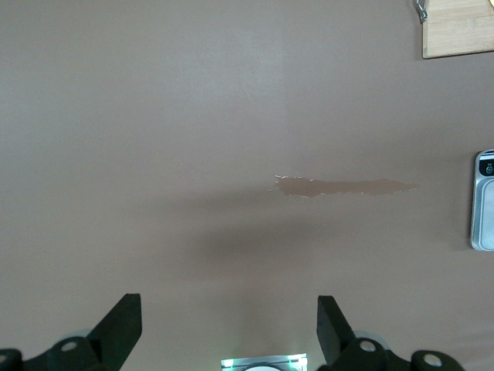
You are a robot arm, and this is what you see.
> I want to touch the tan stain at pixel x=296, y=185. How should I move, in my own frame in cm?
Right 10.1 centimetres, then up 3.1 centimetres, then forward 42.6 centimetres.
